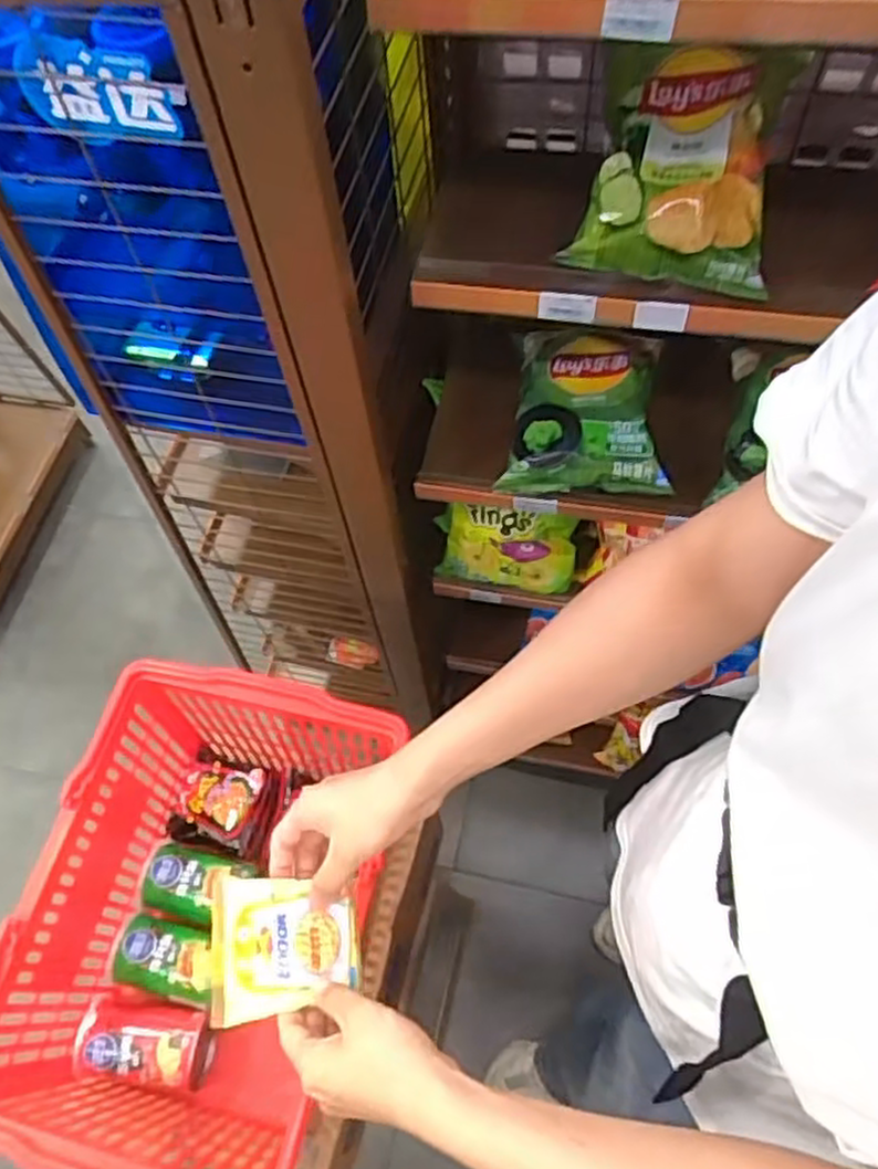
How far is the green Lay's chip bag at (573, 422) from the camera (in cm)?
84.6
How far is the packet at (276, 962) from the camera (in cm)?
59.1
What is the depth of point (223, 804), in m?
0.901
